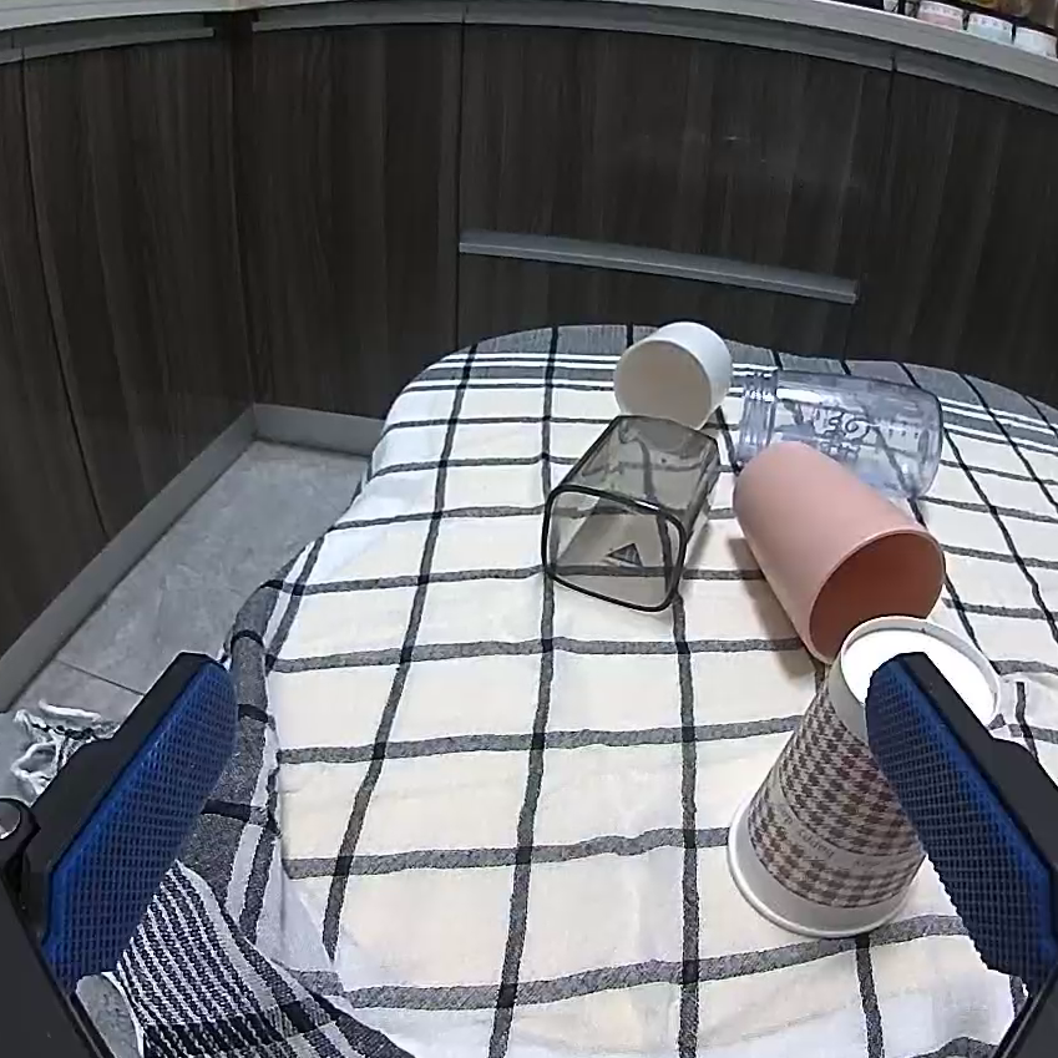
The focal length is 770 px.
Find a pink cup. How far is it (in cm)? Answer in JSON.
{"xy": [833, 542], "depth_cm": 30.9}
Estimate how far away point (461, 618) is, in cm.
34.5
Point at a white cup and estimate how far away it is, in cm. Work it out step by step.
Location: (671, 370)
Edge pixels: (618, 359), (730, 384)
Size in pixels = sqrt((730 - 618)^2 + (384 - 359)^2) = 115 px
Real size: about 7.5 cm
Depth = focal length * real size / size in pixels = 770 * 7.5 / 115 = 50.2 cm
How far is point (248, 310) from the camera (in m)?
1.26
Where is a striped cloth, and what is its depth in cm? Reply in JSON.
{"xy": [262, 991], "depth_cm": 16.5}
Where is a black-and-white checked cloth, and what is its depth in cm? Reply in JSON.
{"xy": [536, 718], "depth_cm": 29.5}
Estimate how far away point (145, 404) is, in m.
1.02
